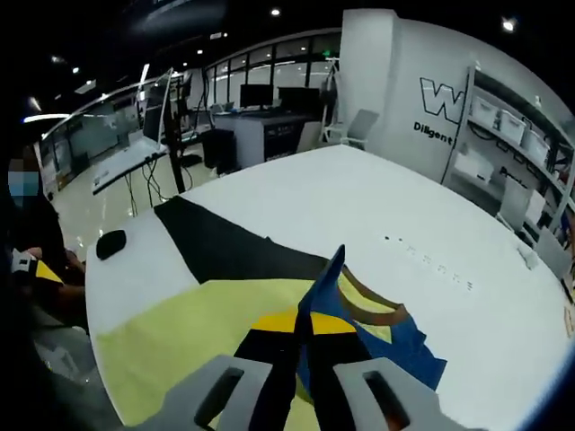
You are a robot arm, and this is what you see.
Query: How far is it from the garment at (198, 328) over to the spot at (418, 306) in cm? A rough figure will do.
Result: 33 centimeters
Query: Which is the far one, the garment at (198, 328) or the spot at (346, 328)?
Result: the garment at (198, 328)
Query: the spot at (327, 139) vs the spot at (418, 306), which is further away
Result: the spot at (327, 139)
Query: Is distance camera to the spot at (334, 151) smaller than 40 centimeters? Return a boolean.
Result: false
Query: From where this photo was taken, how far away is the spot at (340, 294) in cm? A rough figure will do.
Result: 25 centimeters
Query: Estimate the distance from the camera to the spot at (205, 165). (Unit: cm) A rough figure will do.
Result: 240 centimeters
Query: Does the spot at (149, 285) fall at a range of less than 50 centimeters from the camera? Return a boolean.
Result: true
